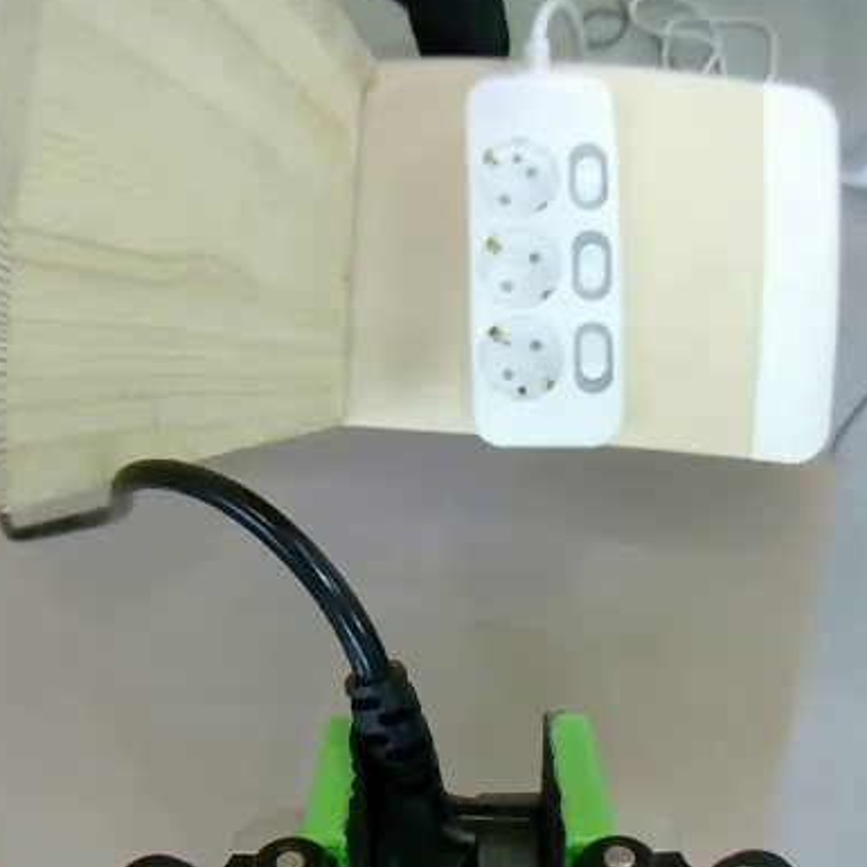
- Does the power strip seen at (546, 298) surpass 2.9 centimeters in width?
- Yes
